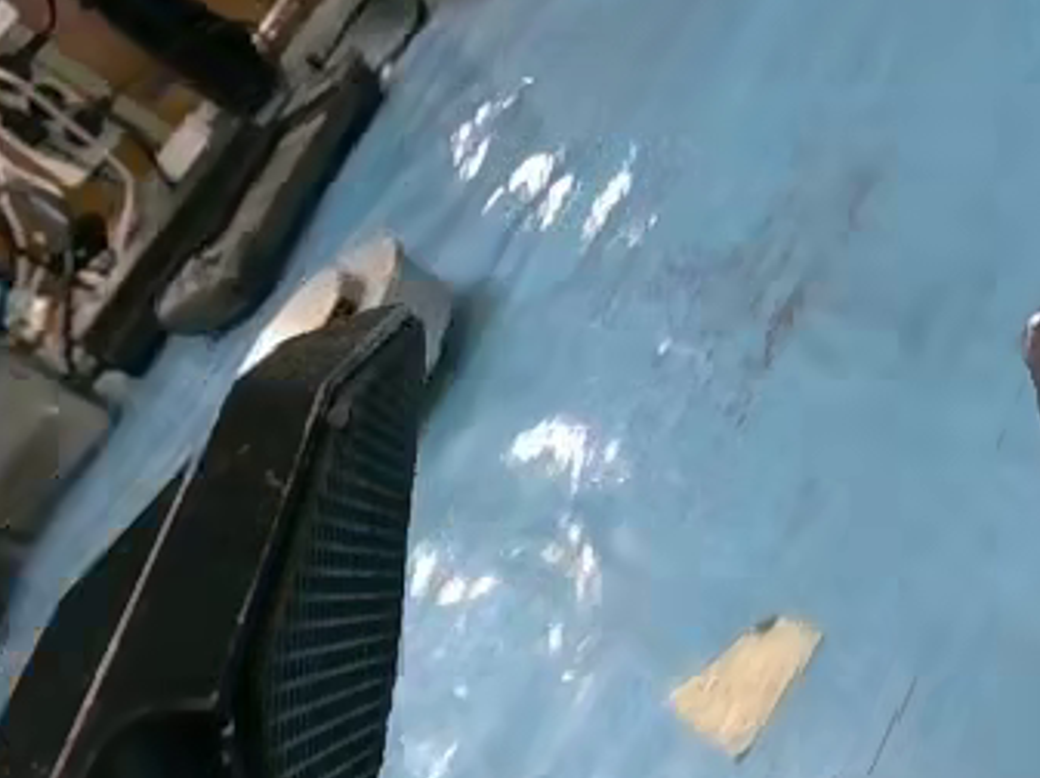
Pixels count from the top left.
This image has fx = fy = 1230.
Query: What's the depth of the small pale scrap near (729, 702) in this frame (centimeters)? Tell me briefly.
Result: The small pale scrap near (729, 702) is at a depth of 20.2 cm.
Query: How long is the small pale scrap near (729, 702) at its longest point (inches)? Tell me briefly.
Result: Tip to tip, the small pale scrap near (729, 702) measures about 0.9 in.
